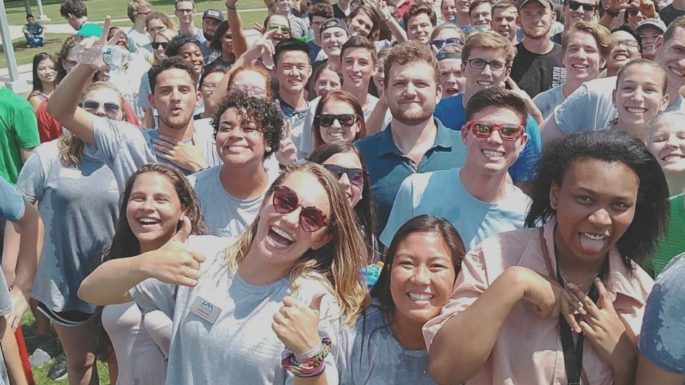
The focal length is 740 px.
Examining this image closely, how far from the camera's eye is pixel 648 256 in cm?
248

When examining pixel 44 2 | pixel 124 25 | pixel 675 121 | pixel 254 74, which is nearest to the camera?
pixel 675 121

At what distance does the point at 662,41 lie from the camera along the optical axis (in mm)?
5076

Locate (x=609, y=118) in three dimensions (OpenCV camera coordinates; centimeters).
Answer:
(158, -44, 437)

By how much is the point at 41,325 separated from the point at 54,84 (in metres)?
2.75

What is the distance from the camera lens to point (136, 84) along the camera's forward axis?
8.27 m

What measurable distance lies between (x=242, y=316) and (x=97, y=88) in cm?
282

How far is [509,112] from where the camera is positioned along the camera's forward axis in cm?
330

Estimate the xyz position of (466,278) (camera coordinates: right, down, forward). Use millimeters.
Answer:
(399, 275, 2376)

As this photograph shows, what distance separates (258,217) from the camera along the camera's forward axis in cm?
280

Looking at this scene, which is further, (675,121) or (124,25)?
(124,25)

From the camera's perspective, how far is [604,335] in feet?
7.08

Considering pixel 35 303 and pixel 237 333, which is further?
pixel 35 303

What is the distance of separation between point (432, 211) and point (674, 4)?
6432 mm

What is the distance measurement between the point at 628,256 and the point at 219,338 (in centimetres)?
140

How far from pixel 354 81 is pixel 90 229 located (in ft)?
7.14

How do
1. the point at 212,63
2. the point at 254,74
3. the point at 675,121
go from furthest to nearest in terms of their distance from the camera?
the point at 212,63 > the point at 254,74 > the point at 675,121

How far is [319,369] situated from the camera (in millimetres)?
2348

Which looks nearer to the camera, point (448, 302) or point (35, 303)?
point (448, 302)

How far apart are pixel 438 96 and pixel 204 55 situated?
5.57m

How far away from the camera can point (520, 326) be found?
2.27 meters

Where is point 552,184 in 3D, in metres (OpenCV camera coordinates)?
(0.70, -0.03, 2.47)

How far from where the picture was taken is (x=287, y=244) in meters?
2.65
